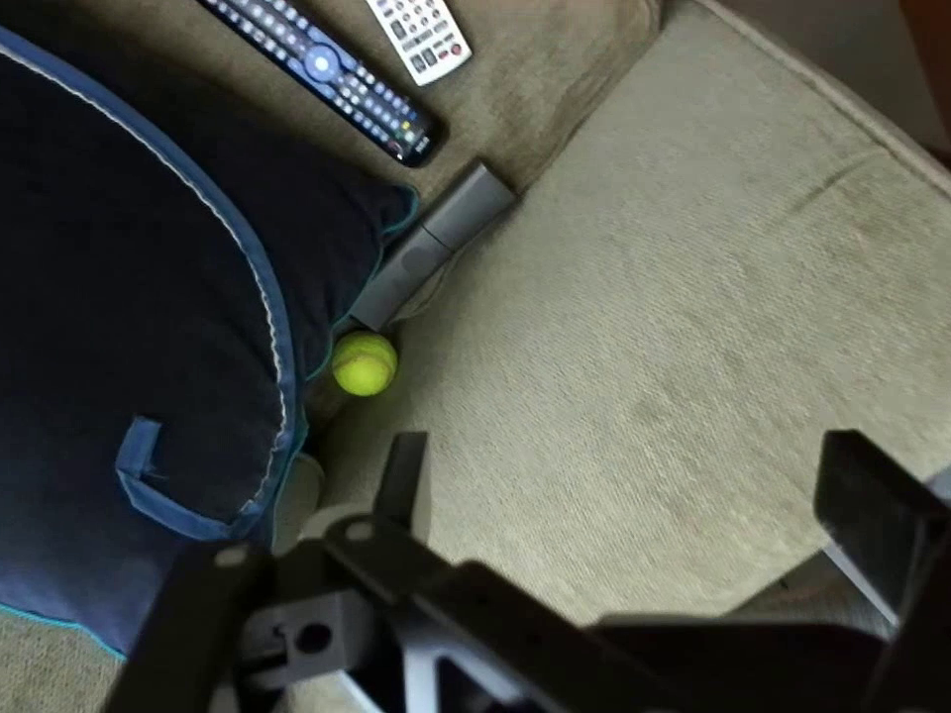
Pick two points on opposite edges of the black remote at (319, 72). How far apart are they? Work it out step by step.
Real size ≈ 4.1 cm
Endpoints: (307, 88), (340, 46)
Apparent size = √((340 − 307)² + (88 − 46)²) = 53 px
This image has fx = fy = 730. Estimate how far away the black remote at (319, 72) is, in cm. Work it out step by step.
Depth = focal length × real size / apparent size = 730 × 4.1 / 53 = 56.5 cm
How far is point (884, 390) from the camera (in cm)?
43.7
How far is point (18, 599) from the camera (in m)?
0.44
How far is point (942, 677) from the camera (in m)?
0.07
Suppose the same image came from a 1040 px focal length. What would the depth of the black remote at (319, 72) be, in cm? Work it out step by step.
Depth = focal length × real size / apparent size = 1040 × 4.1 / 53 = 80.5 cm
